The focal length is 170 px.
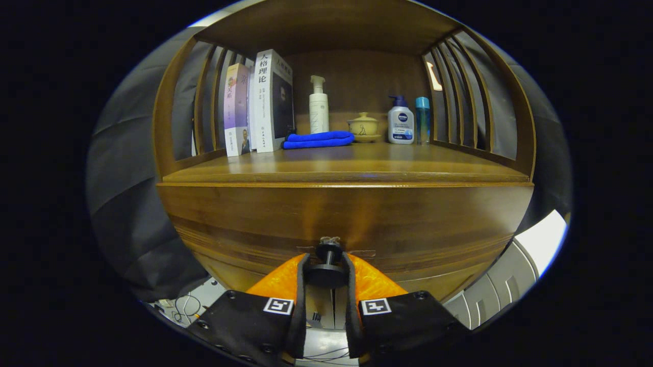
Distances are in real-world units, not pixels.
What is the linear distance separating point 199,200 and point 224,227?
0.151ft

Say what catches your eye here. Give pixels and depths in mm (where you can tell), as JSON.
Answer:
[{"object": "small round black knob", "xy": [328, 265]}, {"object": "little tan lidded teacup", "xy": [363, 125], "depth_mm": 328}, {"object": "tall white pump bottle", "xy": [319, 106], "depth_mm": 313}, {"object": "shiny brown wooden cabinet", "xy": [347, 214], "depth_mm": 127}, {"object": "bright blue folded cloth", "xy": [319, 139], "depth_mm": 289}]

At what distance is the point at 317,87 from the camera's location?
1.009 feet

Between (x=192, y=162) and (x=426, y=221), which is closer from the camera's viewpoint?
(x=426, y=221)

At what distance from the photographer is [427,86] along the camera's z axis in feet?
1.085

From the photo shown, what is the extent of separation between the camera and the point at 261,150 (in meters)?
0.273

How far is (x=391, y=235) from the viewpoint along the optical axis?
0.129m

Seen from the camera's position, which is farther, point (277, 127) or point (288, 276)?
point (277, 127)

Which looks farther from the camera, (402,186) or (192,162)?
(192,162)

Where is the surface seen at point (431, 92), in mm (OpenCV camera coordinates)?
(285, -317, 323)

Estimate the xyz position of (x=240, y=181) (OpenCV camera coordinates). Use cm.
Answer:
(-7.9, -0.9, 13.2)

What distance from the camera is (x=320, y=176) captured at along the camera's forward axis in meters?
0.124

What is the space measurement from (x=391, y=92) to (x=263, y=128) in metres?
0.356

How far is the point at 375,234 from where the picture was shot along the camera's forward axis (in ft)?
0.429

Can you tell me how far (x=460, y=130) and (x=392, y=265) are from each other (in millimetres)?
328

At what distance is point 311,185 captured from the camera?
0.124m

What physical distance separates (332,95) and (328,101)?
24 millimetres

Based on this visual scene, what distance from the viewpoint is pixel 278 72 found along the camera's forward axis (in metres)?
0.251
